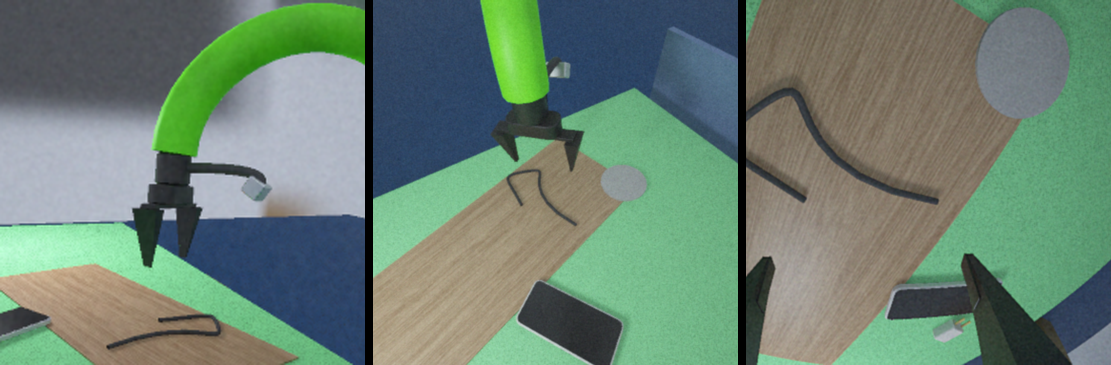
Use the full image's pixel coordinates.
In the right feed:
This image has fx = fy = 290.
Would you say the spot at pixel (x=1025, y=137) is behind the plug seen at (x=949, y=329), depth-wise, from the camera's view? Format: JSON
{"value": false}
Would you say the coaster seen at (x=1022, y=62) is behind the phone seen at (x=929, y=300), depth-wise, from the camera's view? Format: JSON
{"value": false}
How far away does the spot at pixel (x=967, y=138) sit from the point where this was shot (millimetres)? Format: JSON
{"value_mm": 243}
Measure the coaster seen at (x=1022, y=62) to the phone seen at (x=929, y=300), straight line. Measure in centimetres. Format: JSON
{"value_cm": 28.8}
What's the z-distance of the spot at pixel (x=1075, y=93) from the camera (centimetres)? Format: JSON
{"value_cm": 25.2}
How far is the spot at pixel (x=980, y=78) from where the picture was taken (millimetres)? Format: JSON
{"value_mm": 212}
